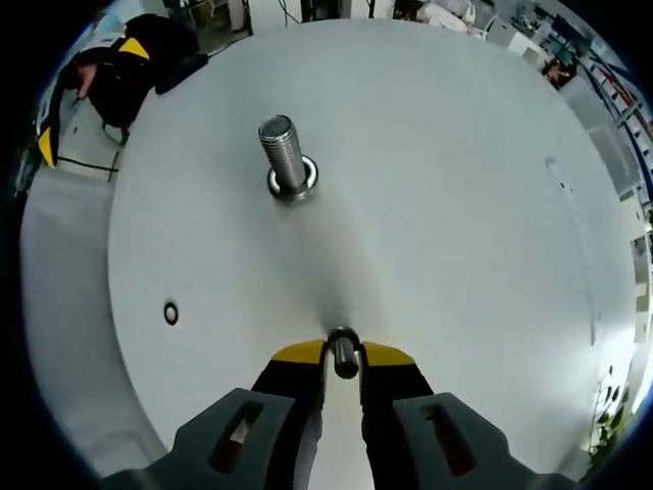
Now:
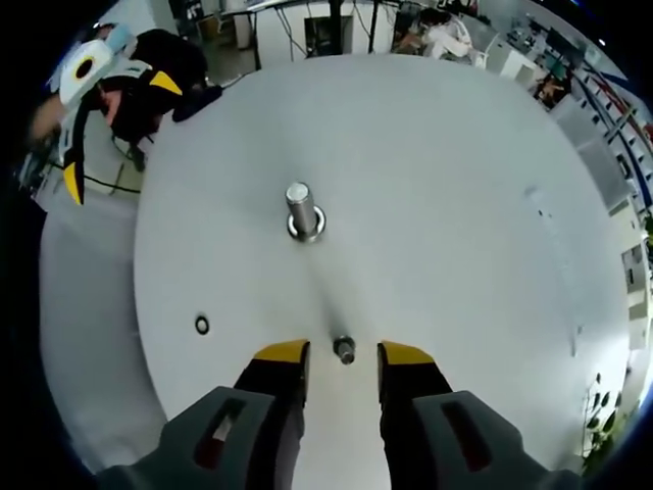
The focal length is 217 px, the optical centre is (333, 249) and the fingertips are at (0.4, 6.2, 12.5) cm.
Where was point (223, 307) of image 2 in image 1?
[198, 292]
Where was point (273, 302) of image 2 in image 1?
[252, 281]
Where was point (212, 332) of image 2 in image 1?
[181, 322]
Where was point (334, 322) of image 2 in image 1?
[328, 304]
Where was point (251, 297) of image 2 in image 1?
[226, 276]
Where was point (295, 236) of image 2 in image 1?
[278, 194]
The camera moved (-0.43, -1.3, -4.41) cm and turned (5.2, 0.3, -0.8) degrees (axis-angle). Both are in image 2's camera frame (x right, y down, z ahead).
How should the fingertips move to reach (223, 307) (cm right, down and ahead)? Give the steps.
Match in image 1: (198, 292)
Lens distortion: too large to triangulate
Depth ~ 18.1 cm
Right of the camera ~ -10.4 cm
Down from the camera ~ 5.5 cm
From the fingertips = (right, down, depth) - fingertips = (-10.4, 5.5, 18.1) - (0.4, 6.2, 12.5) = (-10.8, -0.7, 5.6) cm
If I closed now, would that point be between the fingertips? no
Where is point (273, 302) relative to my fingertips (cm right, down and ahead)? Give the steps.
Match in image 1: (252, 281)
Lens distortion: small
Without the rotation = (252, 281) rotated by (-5.2, -0.3, 0.8) degrees = (249, 300)
Shift in x = 249 - 273 = -24 px
Pixels from centre = 249 - 333 = -84 px
Depth = (focal length * move right - pixels from centre * move ahead) / shift = (217 * (-0.43) - (-84) * (-4.41)) / (-24) = (-93.31 - 370.44) / (-24) = -463.75 / (-24) = 19.3 cm
Right of the camera ~ -5.6 cm
Down from the camera ~ 5.0 cm
From the fingertips = (right, down, depth) - fingertips = (-5.6, 5.0, 19.3) - (0.4, 6.2, 12.5) = (-6.0, -1.2, 6.8) cm
If I closed now, would that point be between the fingertips? no
